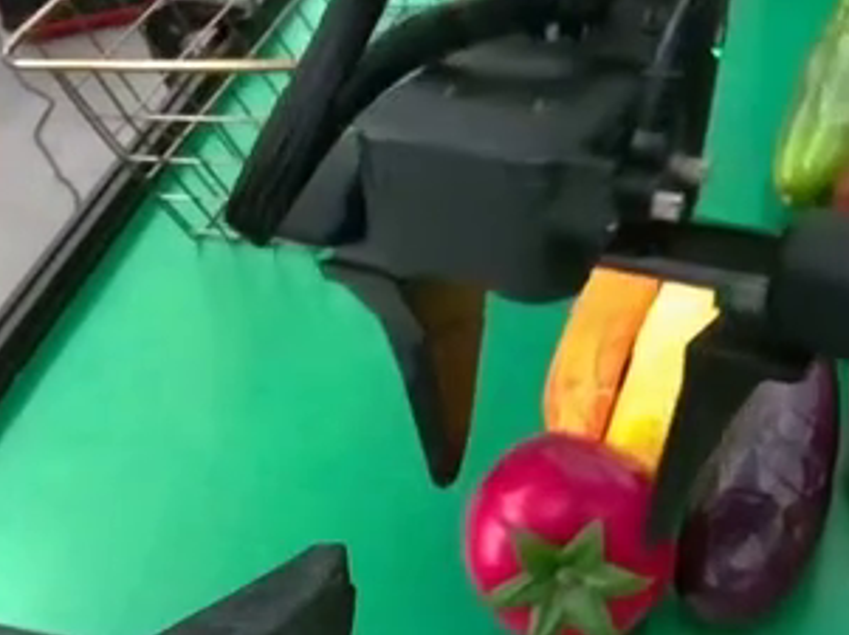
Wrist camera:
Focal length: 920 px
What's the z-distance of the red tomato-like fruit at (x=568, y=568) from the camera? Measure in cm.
About 27.2 cm
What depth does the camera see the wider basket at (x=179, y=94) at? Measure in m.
About 0.575 m
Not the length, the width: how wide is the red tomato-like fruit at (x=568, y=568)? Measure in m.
About 0.065 m
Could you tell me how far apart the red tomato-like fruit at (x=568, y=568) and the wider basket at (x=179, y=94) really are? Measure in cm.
About 45.8 cm
